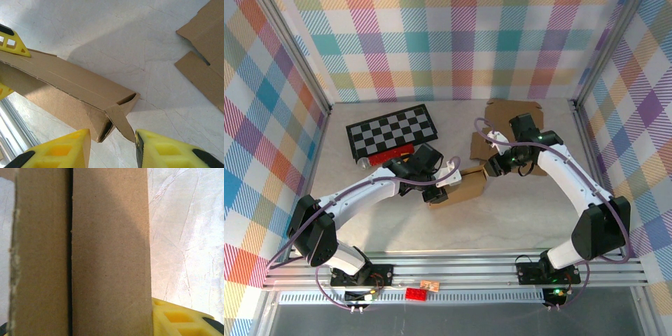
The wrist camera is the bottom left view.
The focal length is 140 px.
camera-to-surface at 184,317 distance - 0.066 m
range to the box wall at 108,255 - 0.064 m
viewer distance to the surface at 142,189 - 0.066 m
